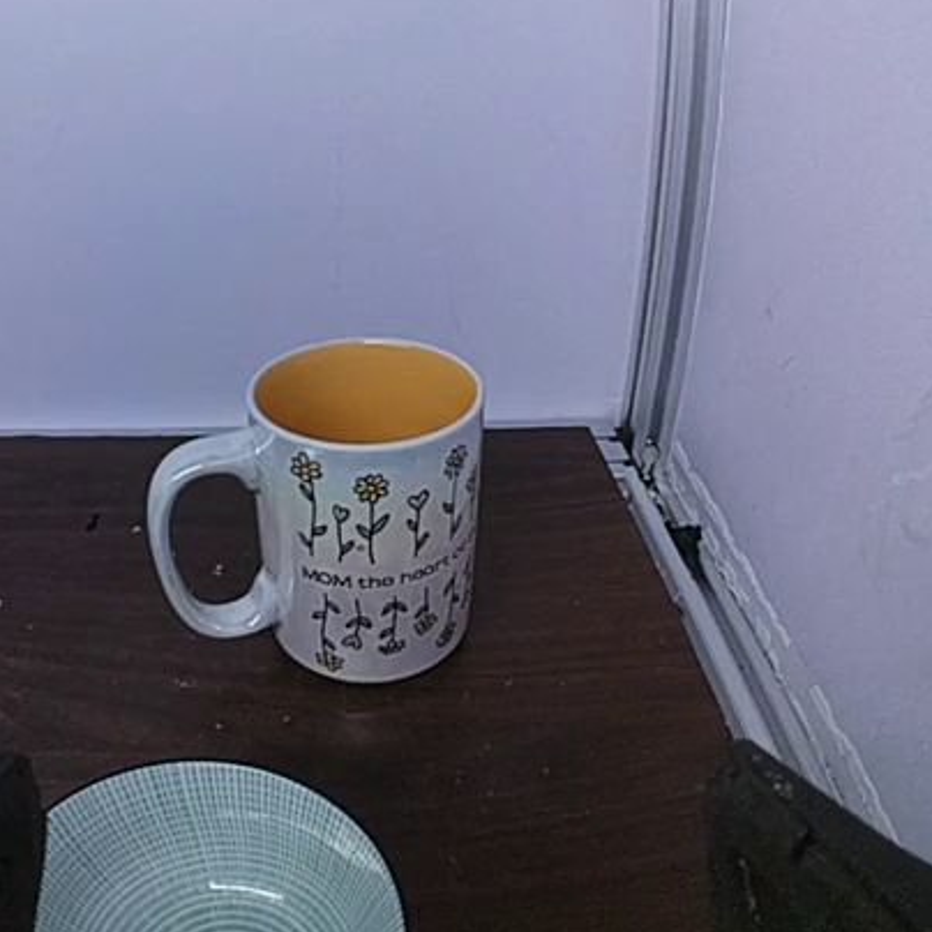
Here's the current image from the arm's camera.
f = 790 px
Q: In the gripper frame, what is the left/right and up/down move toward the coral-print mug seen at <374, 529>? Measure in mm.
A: To center the coral-print mug seen at <374, 529> on the tool axis, the gripper moves 4 millimeters to the right and 63 millimeters down.
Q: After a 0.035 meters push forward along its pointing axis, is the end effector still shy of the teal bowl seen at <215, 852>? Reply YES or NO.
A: YES.
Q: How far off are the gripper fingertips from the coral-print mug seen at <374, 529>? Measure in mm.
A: The coral-print mug seen at <374, 529> is 171 millimeters away.
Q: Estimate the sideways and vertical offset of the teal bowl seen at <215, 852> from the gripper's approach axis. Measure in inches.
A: Aligning the claw with the teal bowl seen at <215, 852> in gripper coordinates takes 1.7 inches to the left and 4.8 inches down.
